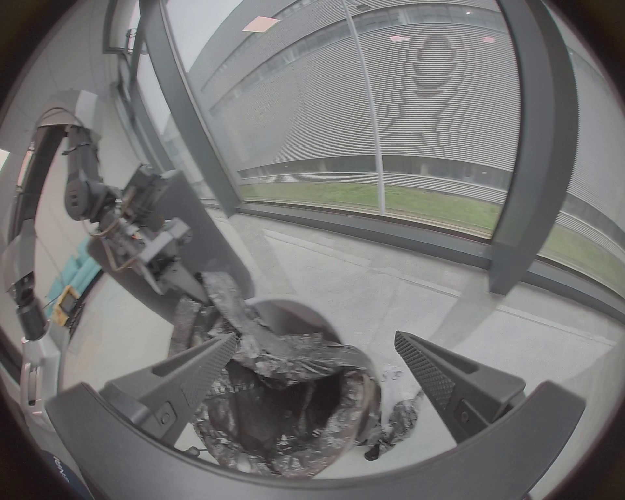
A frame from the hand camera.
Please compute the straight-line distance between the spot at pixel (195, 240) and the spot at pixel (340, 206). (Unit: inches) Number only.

21.7

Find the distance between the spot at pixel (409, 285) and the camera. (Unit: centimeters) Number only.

42.8

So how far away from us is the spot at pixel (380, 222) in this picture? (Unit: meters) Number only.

0.592

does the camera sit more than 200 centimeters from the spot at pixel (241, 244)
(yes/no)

No.

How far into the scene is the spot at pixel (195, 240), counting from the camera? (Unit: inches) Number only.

13.5

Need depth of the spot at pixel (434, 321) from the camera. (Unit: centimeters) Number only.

33.7

